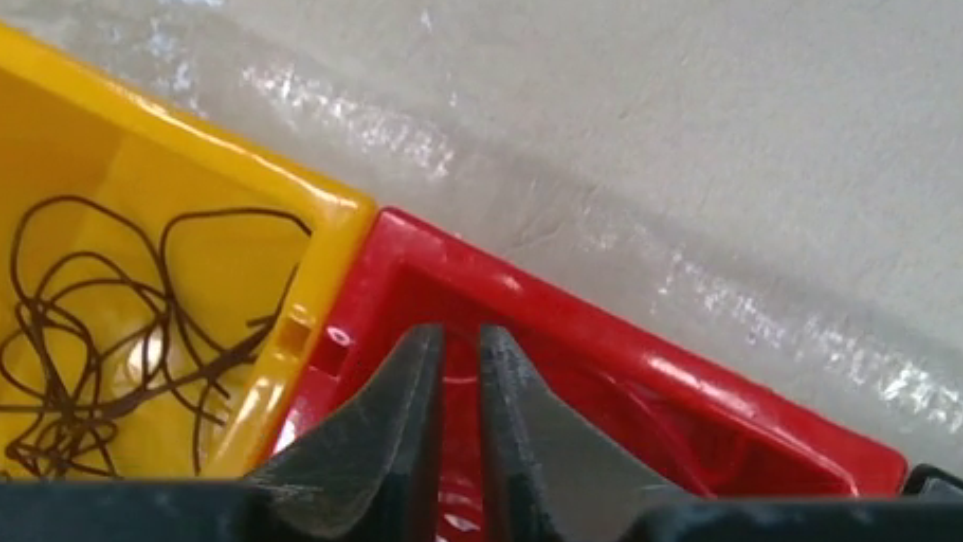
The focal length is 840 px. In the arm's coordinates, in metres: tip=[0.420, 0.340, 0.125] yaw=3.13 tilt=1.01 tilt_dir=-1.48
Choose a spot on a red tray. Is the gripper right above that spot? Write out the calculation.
Red tray: pixel (716, 432)
Going straight down, the gripper lands at: (516, 344)
Gap right in the image ~ 0.049 m
Gap up in the image ~ -0.019 m
Image right, in the arm's axes = (cos(yaw), sin(yaw)) = (cos(3.13), sin(3.13)) = (-1.000, 0.012)
Image up, in the arm's axes = (-sin(yaw), cos(yaw)) = (-0.012, -1.000)
Move = gap right * image right + gap up * image up = 0.049 * (-1.000, 0.012) + (-0.019) * (-0.012, -1.000) = (-0.049, 0.020) m
New position = tip + move = (0.420, 0.340) + (-0.049, 0.020) = (0.371, 0.360) m
Length of the move = sqrt((-0.049)**2 + 0.020**2) = 0.053 m
Lined up (within 0.02 m)? 0.053 >= 0.02, so no
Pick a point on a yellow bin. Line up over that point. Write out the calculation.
Yellow bin: pixel (7, 125)
Going straight down, the gripper lands at: (516, 344)
Gap right in the image ~ -0.131 m
Gap up in the image ~ 0.058 m
Image right, in the arm's axes = (cos(yaw), sin(yaw)) = (cos(3.13), sin(3.13)) = (-1.000, 0.012)
Image up, in the arm's axes = (-sin(yaw), cos(yaw)) = (-0.012, -1.000)
Move = gap right * image right + gap up * image up = -0.131 * (-1.000, 0.012) + 0.058 * (-0.012, -1.000) = (0.130, -0.060) m
New position = tip + move = (0.420, 0.340) + (0.130, -0.060) = (0.550, 0.280) m
Length of the move = sqrt(0.130**2 + (-0.060)**2) = 0.143 m
Lined up already (within 0.02 m)? 0.143 >= 0.02, so no
